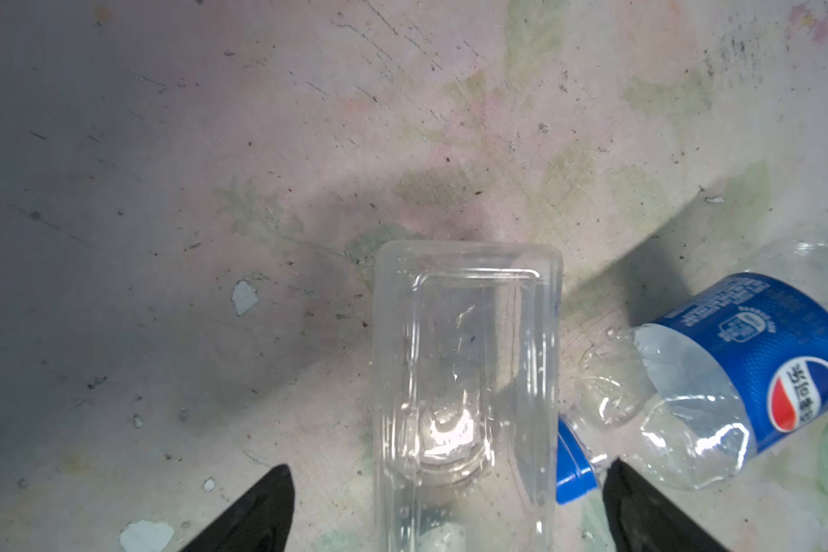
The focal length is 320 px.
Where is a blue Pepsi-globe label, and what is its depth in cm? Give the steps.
Location: (780, 347)
Opposite edges: (729, 377), (818, 304)
Span in the image = sqrt((818 - 729)**2 + (377 - 304)**2) = 115 px
True span ~ 4.1 cm
Distance = focal length * true span / span in the image = 320 * 4.1 / 115 = 11.4 cm
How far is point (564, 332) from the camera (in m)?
0.155
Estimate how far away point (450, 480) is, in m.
0.148
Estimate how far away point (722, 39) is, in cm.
16.0
